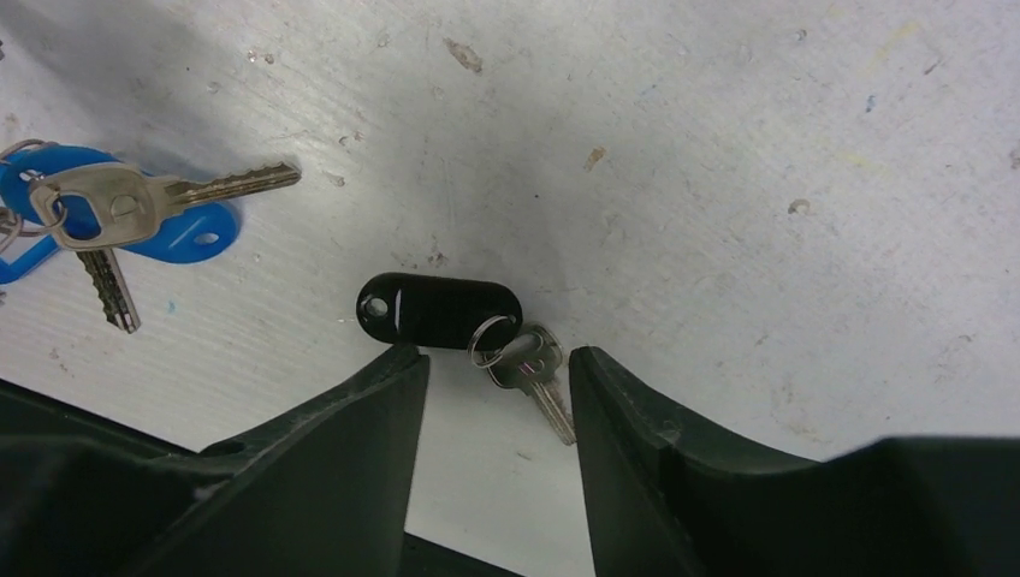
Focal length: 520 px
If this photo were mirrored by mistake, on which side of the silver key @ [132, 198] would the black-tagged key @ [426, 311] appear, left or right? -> Left
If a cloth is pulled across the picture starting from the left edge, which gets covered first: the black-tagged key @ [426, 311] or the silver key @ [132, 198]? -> The silver key
